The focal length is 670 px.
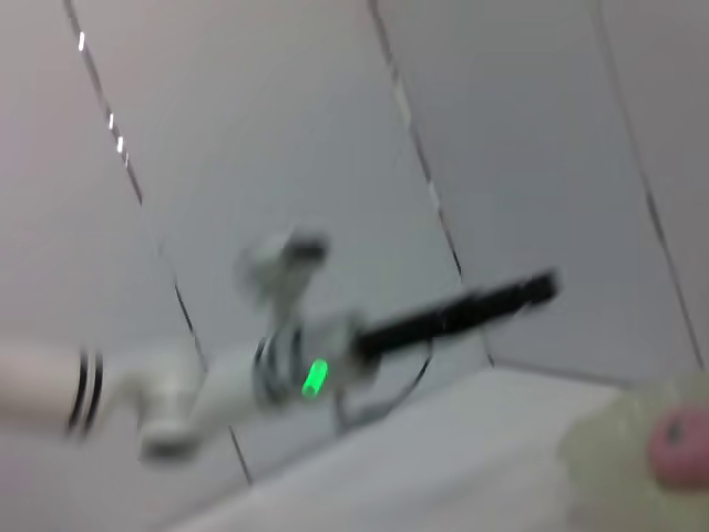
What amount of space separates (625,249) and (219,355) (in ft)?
1.753

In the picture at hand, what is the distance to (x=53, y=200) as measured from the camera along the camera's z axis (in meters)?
0.846

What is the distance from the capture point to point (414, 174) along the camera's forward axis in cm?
101.6

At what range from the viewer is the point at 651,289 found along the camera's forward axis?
0.693 meters

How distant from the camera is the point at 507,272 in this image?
3.011ft

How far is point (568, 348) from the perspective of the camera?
0.855m

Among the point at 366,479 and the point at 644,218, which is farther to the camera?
the point at 366,479

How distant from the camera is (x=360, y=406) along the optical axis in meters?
0.985

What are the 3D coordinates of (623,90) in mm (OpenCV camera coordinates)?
(245, -166, 636)

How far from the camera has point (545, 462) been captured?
67.4 centimetres

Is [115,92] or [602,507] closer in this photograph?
[602,507]

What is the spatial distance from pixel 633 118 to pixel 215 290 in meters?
0.561

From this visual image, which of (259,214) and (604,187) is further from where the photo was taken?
(259,214)

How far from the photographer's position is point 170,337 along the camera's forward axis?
897mm

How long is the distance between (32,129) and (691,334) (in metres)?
0.787

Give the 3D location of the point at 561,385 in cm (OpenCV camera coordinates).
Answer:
(25.4, 15.0, 86.1)

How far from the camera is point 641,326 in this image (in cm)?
72.3

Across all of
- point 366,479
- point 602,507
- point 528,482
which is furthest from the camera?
point 366,479

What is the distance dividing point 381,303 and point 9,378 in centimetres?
56.7

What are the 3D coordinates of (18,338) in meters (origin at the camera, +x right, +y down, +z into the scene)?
(-0.422, 0.087, 0.832)

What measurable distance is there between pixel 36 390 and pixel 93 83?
0.479m

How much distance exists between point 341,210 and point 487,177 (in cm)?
22.0

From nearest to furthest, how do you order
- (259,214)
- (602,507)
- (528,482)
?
(602,507) → (528,482) → (259,214)
